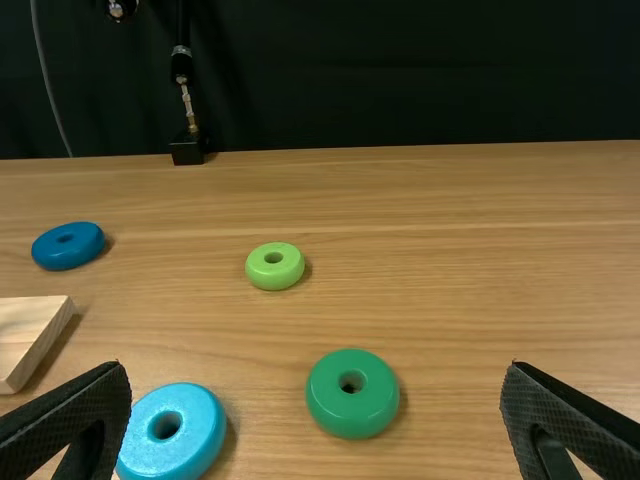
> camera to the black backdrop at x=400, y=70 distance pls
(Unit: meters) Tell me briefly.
The black backdrop at x=400, y=70 is at a depth of 0.627 meters.
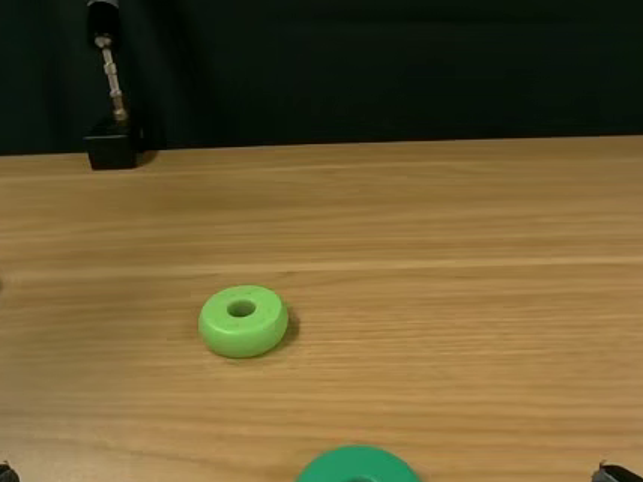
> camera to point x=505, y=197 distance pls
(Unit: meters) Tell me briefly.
Point x=505, y=197 is at a depth of 0.501 meters.
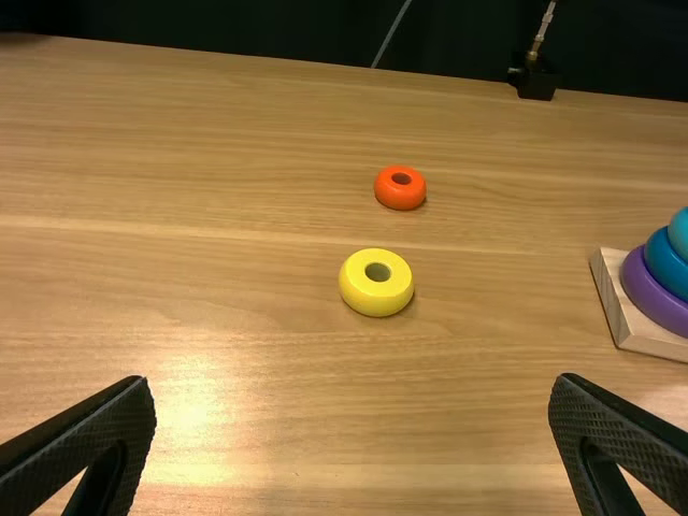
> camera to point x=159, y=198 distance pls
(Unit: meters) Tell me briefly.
Point x=159, y=198 is at a depth of 0.324 meters.
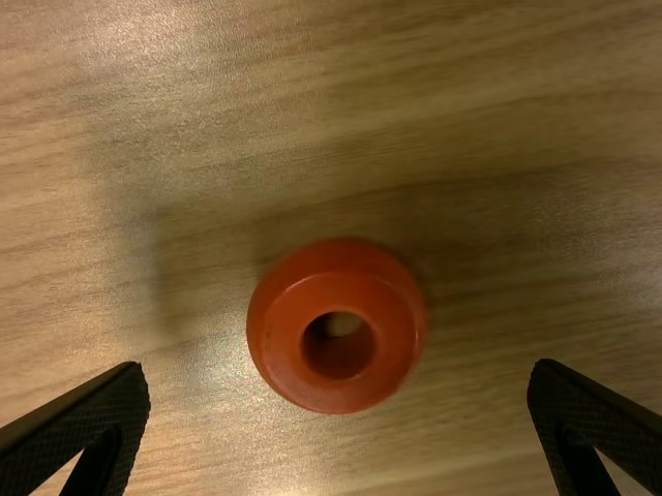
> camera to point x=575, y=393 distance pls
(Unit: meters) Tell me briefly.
Point x=575, y=393 is at a depth of 0.069 meters.
